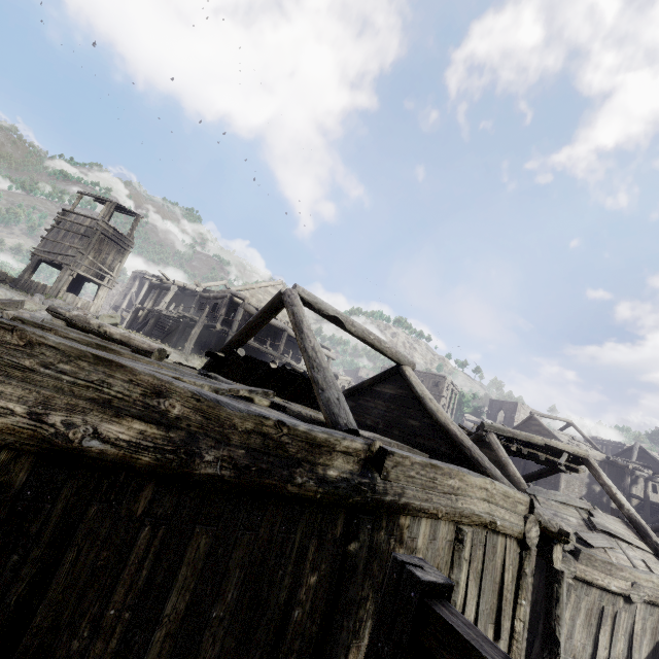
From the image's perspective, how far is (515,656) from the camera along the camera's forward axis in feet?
20.3

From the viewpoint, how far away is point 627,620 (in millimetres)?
10039

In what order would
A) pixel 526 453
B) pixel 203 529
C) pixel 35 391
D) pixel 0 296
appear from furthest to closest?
1. pixel 0 296
2. pixel 526 453
3. pixel 203 529
4. pixel 35 391

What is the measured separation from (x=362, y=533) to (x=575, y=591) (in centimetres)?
1039

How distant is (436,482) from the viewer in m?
5.19

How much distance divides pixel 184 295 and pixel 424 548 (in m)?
28.4

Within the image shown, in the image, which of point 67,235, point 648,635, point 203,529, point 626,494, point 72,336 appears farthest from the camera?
point 626,494

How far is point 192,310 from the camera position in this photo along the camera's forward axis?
22.7 m

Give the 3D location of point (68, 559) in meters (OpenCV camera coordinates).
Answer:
(-2.07, 1.82, 2.61)

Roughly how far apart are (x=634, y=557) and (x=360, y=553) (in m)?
12.8

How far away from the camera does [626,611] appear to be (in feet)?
33.1

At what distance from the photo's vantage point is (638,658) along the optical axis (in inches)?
386

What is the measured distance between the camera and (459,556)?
5.35 m

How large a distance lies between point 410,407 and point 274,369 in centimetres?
478

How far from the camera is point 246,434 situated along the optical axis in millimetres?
3508

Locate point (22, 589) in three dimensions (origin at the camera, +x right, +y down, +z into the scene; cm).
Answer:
(-230, 195, 247)

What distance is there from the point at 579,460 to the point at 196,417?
1842 cm

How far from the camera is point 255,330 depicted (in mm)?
10070

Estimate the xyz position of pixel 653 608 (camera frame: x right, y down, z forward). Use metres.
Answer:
(10.08, 8.67, 10.26)

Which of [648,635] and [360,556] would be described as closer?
[360,556]

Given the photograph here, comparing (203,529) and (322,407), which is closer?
(203,529)

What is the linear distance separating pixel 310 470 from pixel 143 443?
72.8 inches

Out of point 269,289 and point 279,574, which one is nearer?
point 279,574
